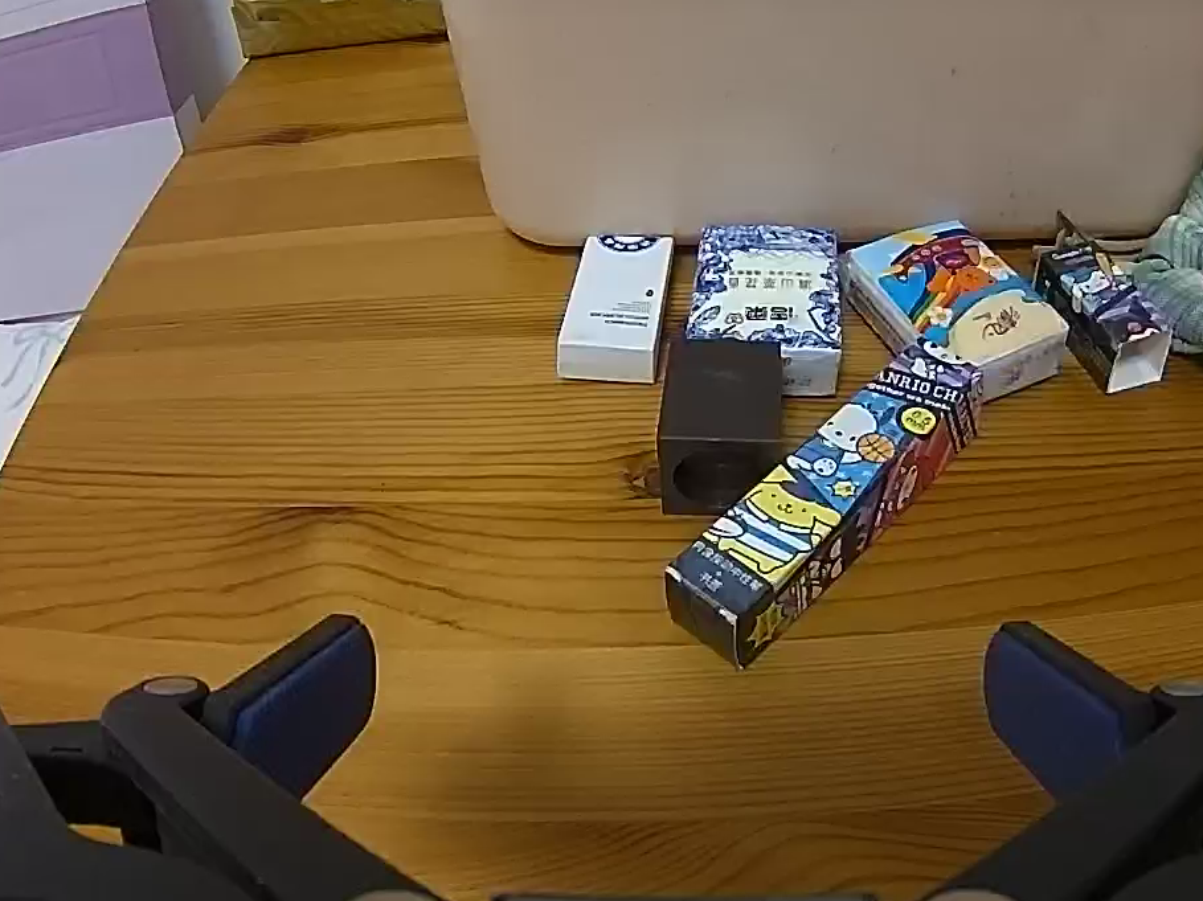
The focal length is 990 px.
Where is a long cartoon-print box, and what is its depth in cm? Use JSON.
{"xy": [819, 514], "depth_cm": 24.8}
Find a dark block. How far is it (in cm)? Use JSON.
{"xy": [717, 421], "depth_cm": 26.0}
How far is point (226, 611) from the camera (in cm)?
25.7
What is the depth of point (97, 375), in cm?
33.1
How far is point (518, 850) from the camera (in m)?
0.21
